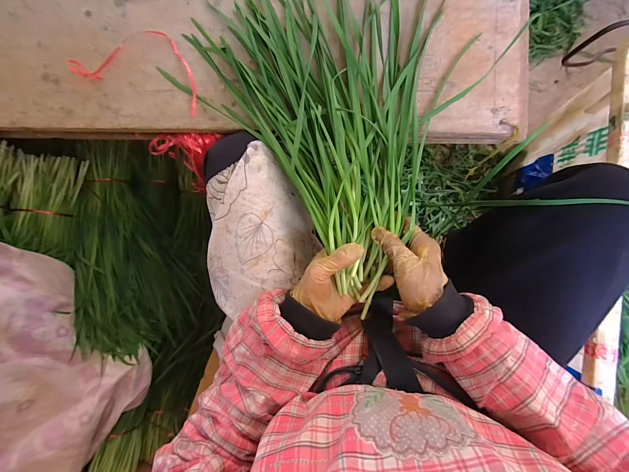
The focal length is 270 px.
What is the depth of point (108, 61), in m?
0.388
